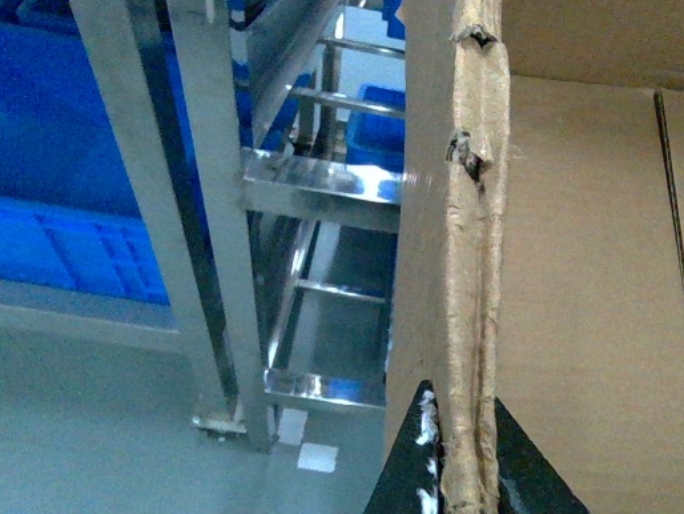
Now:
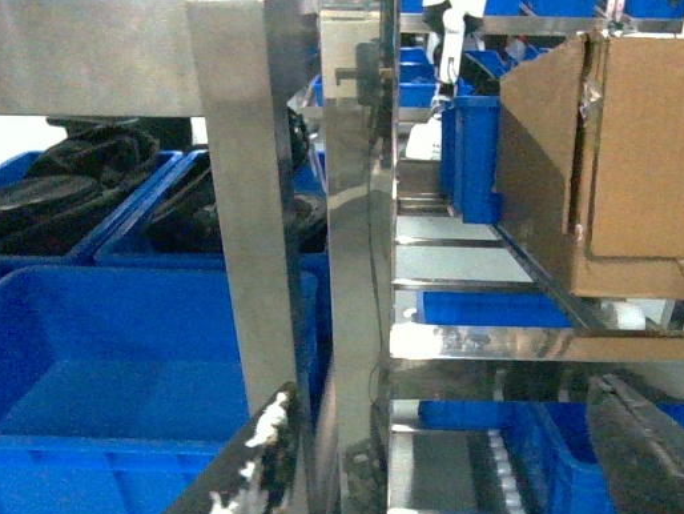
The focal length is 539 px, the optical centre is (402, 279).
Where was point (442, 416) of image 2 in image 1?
hidden
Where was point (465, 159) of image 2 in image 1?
out of view
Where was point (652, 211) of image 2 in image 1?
hidden
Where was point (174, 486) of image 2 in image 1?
[96, 246]
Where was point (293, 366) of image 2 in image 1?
[171, 175]
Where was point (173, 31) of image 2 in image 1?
out of view
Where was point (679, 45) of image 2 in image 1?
out of view
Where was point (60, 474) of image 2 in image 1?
[0, 225]
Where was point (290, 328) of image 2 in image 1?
[164, 146]
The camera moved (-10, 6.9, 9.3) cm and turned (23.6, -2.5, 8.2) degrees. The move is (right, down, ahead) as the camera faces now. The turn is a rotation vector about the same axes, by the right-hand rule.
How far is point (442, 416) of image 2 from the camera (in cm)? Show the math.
In image 1: hidden, so can't triangulate
Depth by eye ≈ 95.5 cm
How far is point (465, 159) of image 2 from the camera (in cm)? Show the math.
In image 1: out of view, so can't triangulate
Depth by eye ≈ 73.4 cm
